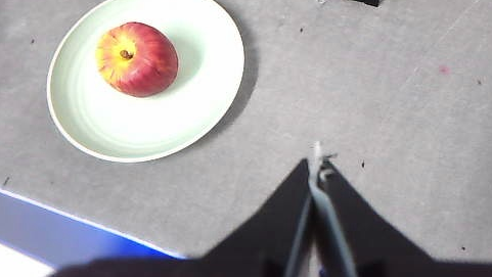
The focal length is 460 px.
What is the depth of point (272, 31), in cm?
51.1
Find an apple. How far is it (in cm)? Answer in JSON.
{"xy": [136, 55], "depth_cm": 42.4}
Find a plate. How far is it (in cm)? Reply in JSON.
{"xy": [118, 127], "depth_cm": 46.2}
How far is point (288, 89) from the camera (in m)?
0.48
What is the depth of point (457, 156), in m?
0.44
